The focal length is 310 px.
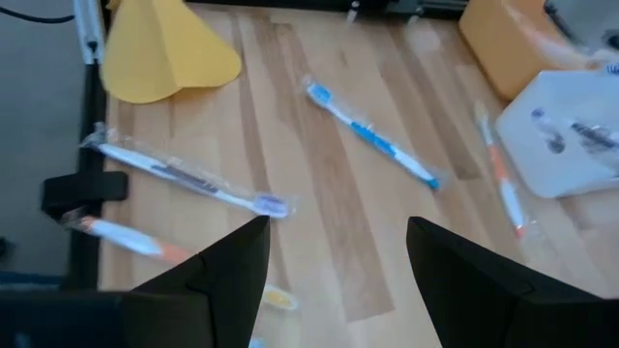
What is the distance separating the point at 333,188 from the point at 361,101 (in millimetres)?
131

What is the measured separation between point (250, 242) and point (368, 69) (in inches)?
15.11

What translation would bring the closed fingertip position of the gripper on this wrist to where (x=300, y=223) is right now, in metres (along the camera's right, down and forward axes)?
(-0.019, 0.026, 0.184)

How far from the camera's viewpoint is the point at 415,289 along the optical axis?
0.291 m

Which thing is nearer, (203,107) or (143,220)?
(143,220)

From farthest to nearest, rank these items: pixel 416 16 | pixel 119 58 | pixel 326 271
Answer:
pixel 416 16 → pixel 119 58 → pixel 326 271

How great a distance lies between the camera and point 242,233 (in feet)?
0.293

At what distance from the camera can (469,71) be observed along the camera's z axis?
471 mm

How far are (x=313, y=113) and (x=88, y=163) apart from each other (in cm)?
22.4

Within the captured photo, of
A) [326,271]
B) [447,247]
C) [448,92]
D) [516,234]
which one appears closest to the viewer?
[447,247]

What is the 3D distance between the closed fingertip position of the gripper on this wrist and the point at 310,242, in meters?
0.184

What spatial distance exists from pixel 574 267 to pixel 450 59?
0.317 m

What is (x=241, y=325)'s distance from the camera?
7.7cm

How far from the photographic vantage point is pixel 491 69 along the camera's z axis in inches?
18.08

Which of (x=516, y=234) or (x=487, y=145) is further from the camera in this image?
(x=487, y=145)

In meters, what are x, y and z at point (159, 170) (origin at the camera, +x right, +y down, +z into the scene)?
(-0.133, -0.004, 0.278)

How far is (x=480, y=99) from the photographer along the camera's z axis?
0.446m

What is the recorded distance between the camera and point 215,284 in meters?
0.062

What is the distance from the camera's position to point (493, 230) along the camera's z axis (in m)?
0.344

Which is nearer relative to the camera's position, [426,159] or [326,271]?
[326,271]

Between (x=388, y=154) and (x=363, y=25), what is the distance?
0.226 metres

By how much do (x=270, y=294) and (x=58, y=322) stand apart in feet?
0.737

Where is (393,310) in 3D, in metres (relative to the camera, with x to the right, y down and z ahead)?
(0.074, 0.119, 0.277)

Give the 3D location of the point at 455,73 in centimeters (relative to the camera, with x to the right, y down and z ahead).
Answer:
(21.4, -14.9, 46.0)

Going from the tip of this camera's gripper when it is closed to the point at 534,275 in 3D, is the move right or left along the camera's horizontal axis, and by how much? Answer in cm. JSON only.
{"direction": "right", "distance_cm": 3.7}

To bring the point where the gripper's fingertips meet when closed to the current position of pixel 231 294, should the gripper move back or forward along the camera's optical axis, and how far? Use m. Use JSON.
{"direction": "back", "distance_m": 0.039}

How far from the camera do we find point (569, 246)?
35.9 centimetres
